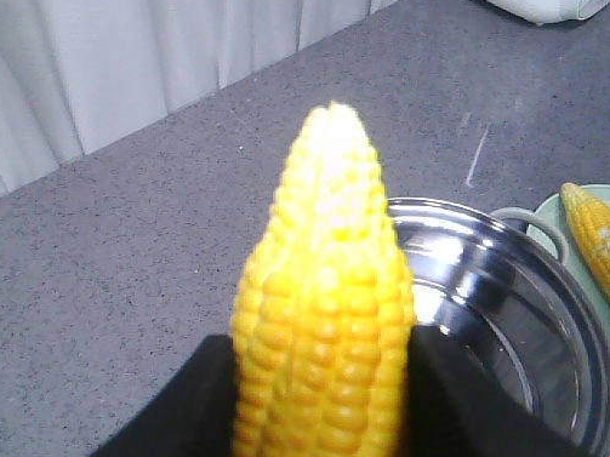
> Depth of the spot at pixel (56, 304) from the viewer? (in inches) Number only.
20.4
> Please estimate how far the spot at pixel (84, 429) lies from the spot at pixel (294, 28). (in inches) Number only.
19.7
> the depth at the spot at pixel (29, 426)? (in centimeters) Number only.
45.7
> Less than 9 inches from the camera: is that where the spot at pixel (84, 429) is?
No
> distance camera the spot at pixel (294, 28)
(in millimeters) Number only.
725
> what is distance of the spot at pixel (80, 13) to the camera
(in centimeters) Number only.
52.4
